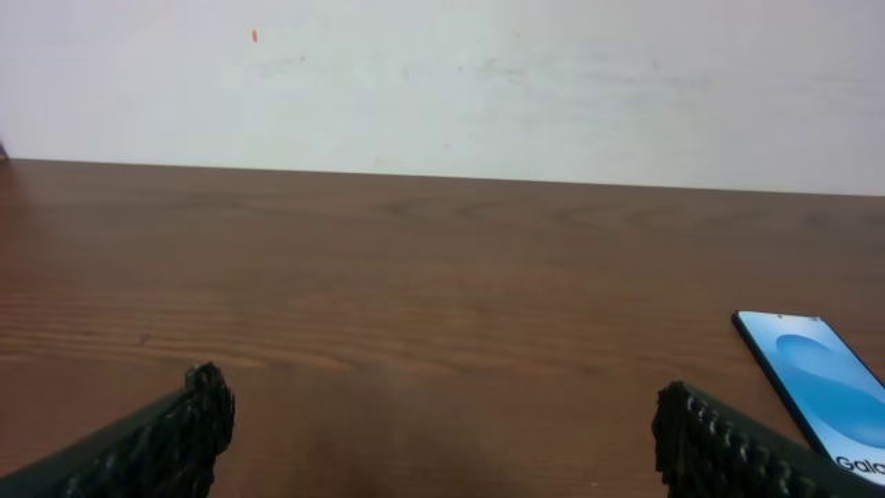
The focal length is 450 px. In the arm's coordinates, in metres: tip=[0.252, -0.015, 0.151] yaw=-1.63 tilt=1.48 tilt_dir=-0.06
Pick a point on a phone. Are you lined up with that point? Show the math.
Phone: at (823, 381)
Spot straight below the gripper: below the image
Error right in the image ≈ 0.277 m
Error up in the image ≈ 0.160 m
Image right, in the arm's axes = (cos(yaw), sin(yaw)) = (cos(-1.63), sin(-1.63)) = (-0.059, -0.998)
Image up, in the arm's axes = (-sin(yaw), cos(yaw)) = (0.998, -0.059)
Move = error right × image right + error up × image up = 0.277 × (-0.059, -0.998) + 0.160 × (0.998, -0.059) = (0.143, -0.286) m
Goal = tip + move = (0.252, -0.015) + (0.143, -0.286) = (0.395, -0.301) m
Length of the move = √(0.143² + (-0.286)²) = 0.320 m
Lined up (within 0.02 m)? 0.320 ≥ 0.02, so no
